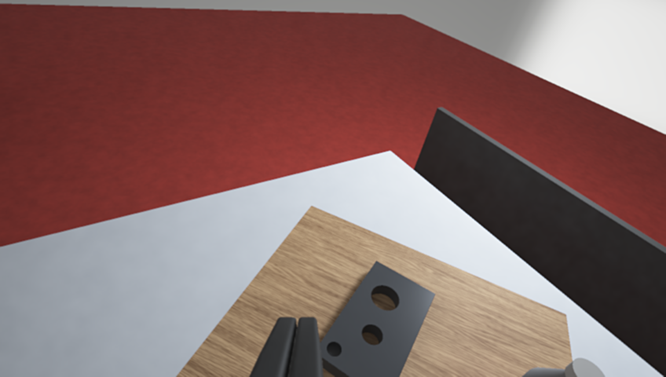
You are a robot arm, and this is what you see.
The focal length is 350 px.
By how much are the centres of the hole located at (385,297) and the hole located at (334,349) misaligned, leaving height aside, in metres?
approximately 0.121 meters
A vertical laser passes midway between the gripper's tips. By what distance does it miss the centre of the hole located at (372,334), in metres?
approximately 0.246 meters
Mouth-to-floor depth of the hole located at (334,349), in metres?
approximately 0.010 meters
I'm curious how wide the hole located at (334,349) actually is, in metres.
approximately 0.021 meters
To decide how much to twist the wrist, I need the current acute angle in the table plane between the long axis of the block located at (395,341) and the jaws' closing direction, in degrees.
approximately 59 degrees
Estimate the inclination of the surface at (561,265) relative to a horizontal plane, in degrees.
approximately 90 degrees
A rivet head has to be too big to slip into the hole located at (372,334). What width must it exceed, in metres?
approximately 0.031 meters
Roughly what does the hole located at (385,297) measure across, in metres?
approximately 0.046 meters
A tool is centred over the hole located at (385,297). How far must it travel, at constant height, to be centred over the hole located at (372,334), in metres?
approximately 0.069 meters
